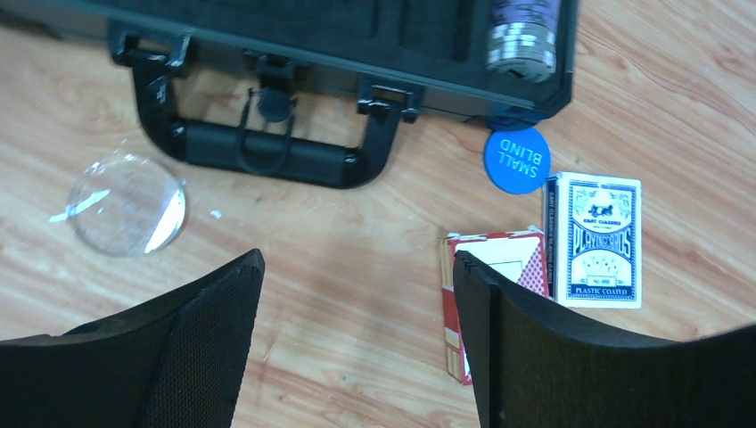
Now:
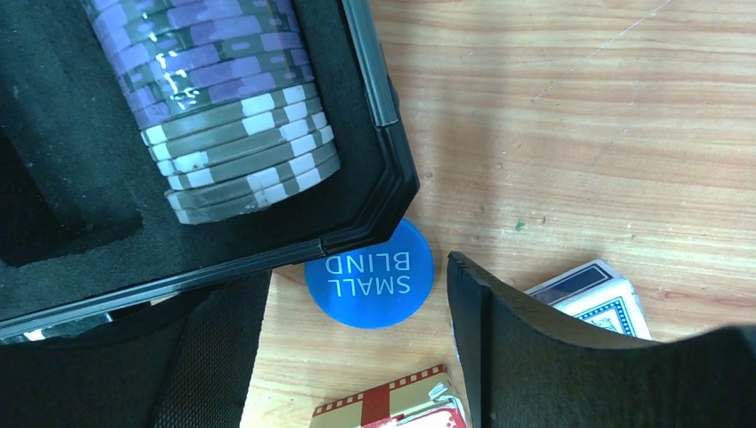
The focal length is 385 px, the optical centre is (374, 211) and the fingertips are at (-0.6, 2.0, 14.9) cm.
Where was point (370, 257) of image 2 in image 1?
[523, 149]
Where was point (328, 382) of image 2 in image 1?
[454, 220]
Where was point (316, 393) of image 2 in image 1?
[443, 226]
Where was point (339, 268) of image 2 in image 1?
[506, 147]
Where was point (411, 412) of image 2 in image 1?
[518, 233]
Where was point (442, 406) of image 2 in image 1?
[536, 233]
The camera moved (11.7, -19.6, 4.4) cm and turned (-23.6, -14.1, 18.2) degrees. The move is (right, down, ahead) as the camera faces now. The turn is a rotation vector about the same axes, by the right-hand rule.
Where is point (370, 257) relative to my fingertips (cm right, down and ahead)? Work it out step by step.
In image 1: (523, 149)
Lens distortion: small
Corrected for the turn = (523, 149) rotated by (23.6, 14.1, -18.2) degrees = (626, -146)
Disparity in y = -146 - 257 = -403 px
Pixels from centre = -146 - 211 = -357 px
Depth = (focal length × move down - pixels from centre × move ahead) / disparity = (385 × (-19.6) - (-357) × 4.4) / (-403) = (-7546 - (-1570.8)) / (-403) = -5975.2 / (-403) = 14.8 cm
Right of the camera = (x - centre x) × depth / focal length = (370 - 374) × 14.8 / 385 = -0.2 cm
Down from the camera = (y - centre y) × depth / focal length = (257 - 211) × 14.8 / 385 = 1.8 cm
Offset = (right, down, depth) - fingertips = (-0.2, 1.8, 14.8) - (-0.6, 2.0, 14.9) = (0.4, -0.2, -0.1) cm
If I closed now, would that point be between the fingertips? yes
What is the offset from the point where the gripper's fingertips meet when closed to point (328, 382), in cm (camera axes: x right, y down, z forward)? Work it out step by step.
In image 1: (454, 220)
Lens distortion: small
Corrected for the turn = (454, 220) rotated by (23.6, 14.1, -18.2) degrees = (544, -1)
Disparity in y = -1 - 382 = -383 px
Pixels from centre = -1 - 211 = -212 px
Depth = (focal length × move down - pixels from centre × move ahead) / disparity = (385 × (-19.6) - (-212) × 4.4) / (-383) = (-7546 - (-932.8)) / (-383) = -6613.2 / (-383) = 17.3 cm
Right of the camera = (x - centre x) × depth / focal length = (328 - 374) × 17.3 / 385 = -2.1 cm
Down from the camera = (y - centre y) × depth / focal length = (382 - 211) × 17.3 / 385 = 7.7 cm
Offset = (right, down, depth) - fingertips = (-2.1, 7.7, 17.3) - (-0.6, 2.0, 14.9) = (-1.5, 5.7, 2.4) cm
If I closed now, would that point be between the fingertips? no
